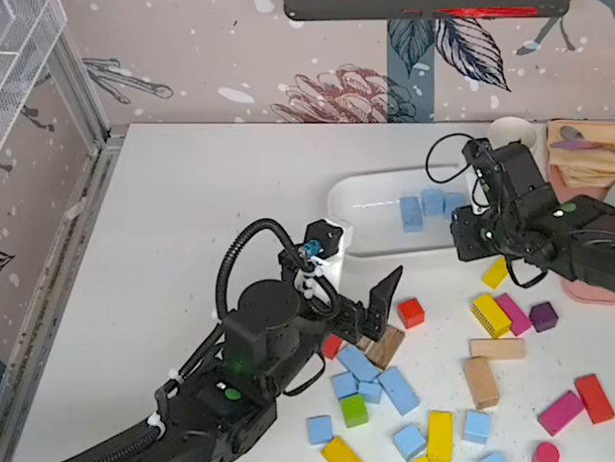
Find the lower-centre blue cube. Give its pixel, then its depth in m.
(408, 439), 0.855 m
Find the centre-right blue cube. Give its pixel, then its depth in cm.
(478, 424), 87.3 cm
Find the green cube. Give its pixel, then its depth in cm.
(353, 408), 88.1 cm
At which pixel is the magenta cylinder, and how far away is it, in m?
(546, 455), 0.834 m
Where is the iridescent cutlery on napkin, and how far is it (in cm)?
(574, 137), 118.4 cm
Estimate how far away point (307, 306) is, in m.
0.696
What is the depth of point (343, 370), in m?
0.927
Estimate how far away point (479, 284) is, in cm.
102.0
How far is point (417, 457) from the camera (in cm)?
84.8
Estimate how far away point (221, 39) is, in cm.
111.7
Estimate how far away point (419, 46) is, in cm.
115.2
